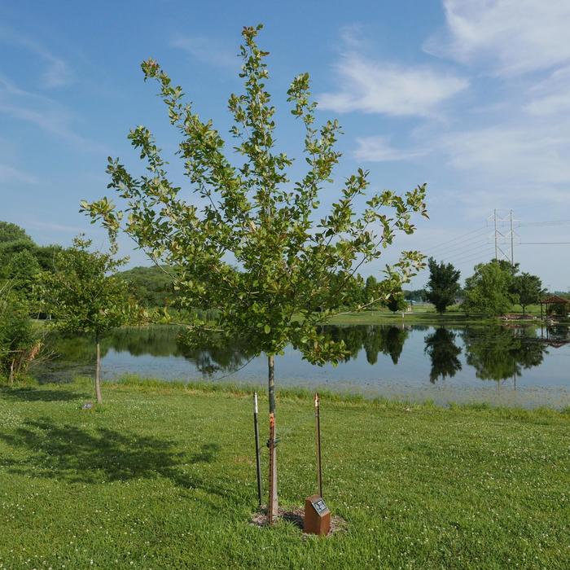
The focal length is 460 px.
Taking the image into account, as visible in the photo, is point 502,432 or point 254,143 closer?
point 254,143

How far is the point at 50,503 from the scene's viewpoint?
7340 millimetres

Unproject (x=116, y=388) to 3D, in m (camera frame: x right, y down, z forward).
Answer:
(-8.61, 5.25, 23.55)

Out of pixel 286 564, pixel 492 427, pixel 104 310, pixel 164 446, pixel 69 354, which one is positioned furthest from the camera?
pixel 69 354

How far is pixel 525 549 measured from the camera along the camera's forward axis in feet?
18.8

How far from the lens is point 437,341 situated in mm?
53406

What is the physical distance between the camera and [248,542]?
19.4ft

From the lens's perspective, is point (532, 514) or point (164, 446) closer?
point (532, 514)

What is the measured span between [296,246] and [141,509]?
15.2 ft

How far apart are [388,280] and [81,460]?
297 inches

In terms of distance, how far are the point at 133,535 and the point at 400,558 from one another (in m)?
3.48

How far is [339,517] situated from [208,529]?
1941mm

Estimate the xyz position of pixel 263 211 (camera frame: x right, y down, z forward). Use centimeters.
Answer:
(-33, -112, 700)

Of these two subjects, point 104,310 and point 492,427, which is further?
point 492,427

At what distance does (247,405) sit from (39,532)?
488 inches

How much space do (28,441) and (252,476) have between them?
6221 millimetres

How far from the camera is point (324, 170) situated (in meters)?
6.93

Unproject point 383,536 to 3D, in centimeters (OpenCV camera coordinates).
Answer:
(129, 331, 609)

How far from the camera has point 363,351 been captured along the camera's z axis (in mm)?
43750

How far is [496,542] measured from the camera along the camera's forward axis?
588 centimetres

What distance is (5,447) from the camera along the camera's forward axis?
10.7 metres

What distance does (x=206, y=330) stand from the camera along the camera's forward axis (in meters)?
7.16

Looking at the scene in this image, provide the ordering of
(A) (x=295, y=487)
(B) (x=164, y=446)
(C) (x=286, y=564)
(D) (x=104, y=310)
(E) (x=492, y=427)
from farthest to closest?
1. (E) (x=492, y=427)
2. (B) (x=164, y=446)
3. (A) (x=295, y=487)
4. (D) (x=104, y=310)
5. (C) (x=286, y=564)
